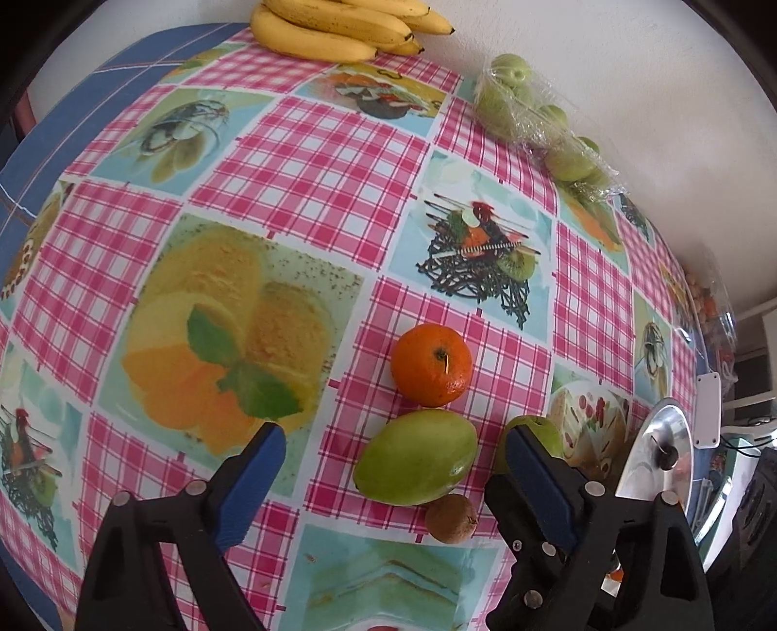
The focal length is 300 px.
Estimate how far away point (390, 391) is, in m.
0.143
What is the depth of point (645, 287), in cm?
25.3
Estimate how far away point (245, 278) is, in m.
0.132
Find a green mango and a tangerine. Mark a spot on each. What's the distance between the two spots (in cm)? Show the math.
Green mango: at (422, 454), depth ≈ 10.7 cm
Tangerine: at (430, 358), depth ≈ 12.2 cm
Difference in the image plane ≈ 3.6 cm
Depth difference = 12.2 - 10.7 = 1.5 cm
Straight-line distance = sqrt(difference in the image plane^2 + depth difference^2) = sqrt(3.6^2 + 1.5^2) = 3.9 cm
